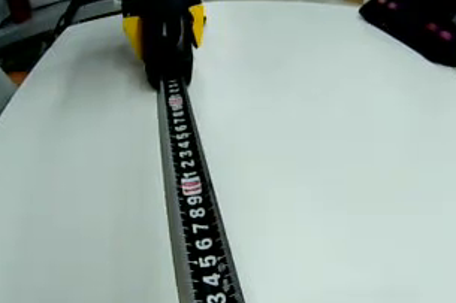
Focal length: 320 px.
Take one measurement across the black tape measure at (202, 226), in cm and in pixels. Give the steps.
True size ≈ 2.8 cm
Edge pixels: (170, 235), (222, 221)
Size in pixels = √((222 - 170)² + (235 - 221)²) = 54 px
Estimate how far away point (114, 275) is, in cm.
14.7
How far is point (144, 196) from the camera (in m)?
0.18
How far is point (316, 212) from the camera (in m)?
0.17
